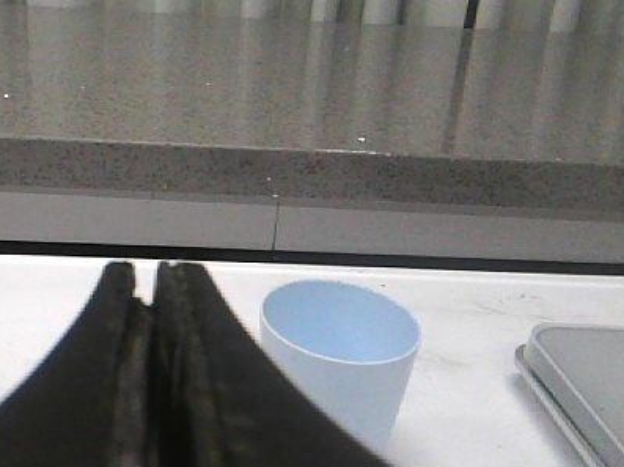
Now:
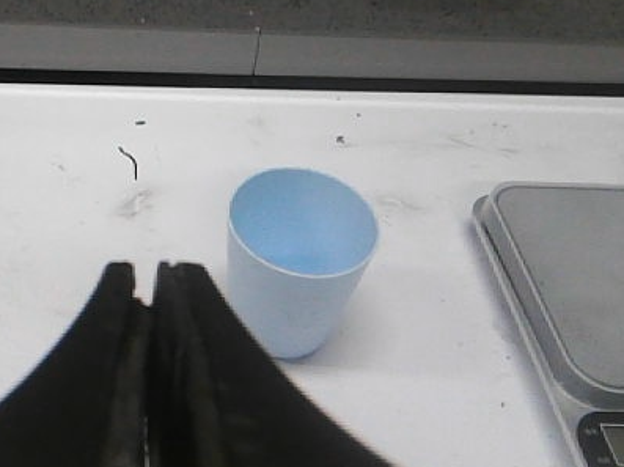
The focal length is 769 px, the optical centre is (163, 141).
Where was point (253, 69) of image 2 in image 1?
[273, 244]
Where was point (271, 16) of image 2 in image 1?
[288, 184]
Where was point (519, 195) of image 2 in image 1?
[559, 335]
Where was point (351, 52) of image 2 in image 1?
[368, 225]
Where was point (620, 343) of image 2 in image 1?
out of view
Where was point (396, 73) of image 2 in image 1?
[416, 248]
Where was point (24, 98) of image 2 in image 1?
[45, 266]
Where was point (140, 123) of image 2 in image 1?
hidden
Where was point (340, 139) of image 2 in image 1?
hidden
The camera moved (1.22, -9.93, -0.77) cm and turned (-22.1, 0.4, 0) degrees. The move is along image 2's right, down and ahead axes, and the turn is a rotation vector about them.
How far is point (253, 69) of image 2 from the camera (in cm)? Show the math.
Match in image 1: (273, 244)
Lens distortion: small
Corrected for the turn = (273, 244) rotated by (22.1, -0.4, 0) degrees = (270, -57)
Parallax in y = -57 - 69 = -126 px
Pixels from centre = -57 - 141 = -198 px
Depth = (focal length * move down - pixels from centre * move ahead) / parallax = (769 * (-9.93) - (-198) * (-0.77)) / (-126) = (-7636.17 - 152.46) / (-126) = -7788.63 / (-126) = 61.8 cm
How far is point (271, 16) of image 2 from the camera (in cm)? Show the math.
Match in image 1: (288, 184)
Lens distortion: small
Corrected for the turn = (288, 184) rotated by (22.1, -0.4, 0) degrees = (289, -122)
Parallax in y = -122 - 16 = -138 px
Pixels from centre = -122 - 141 = -263 px
Depth = (focal length * move down - pixels from centre * move ahead) / parallax = (769 * (-9.93) - (-263) * (-0.77)) / (-138) = (-7636.17 - 202.51) / (-138) = -7838.68 / (-138) = 56.8 cm
